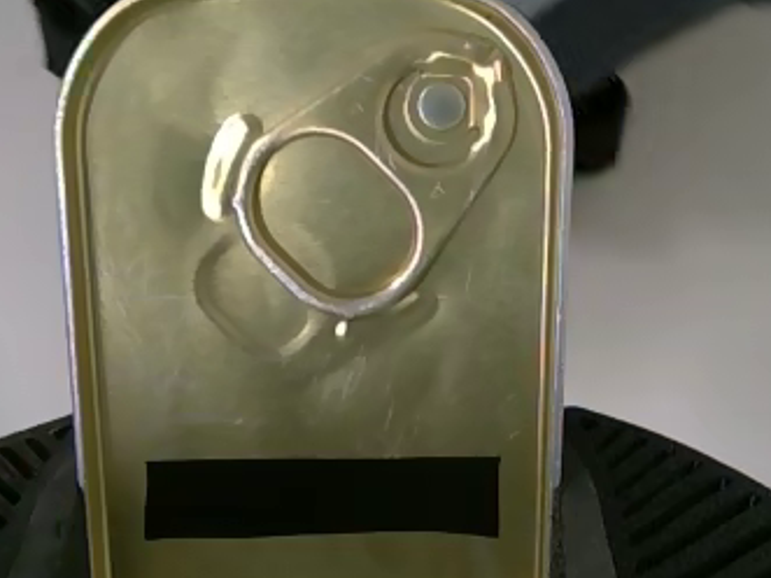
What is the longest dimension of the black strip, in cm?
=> Somewhere around 4 cm.
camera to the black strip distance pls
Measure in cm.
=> It's about 10 cm away.
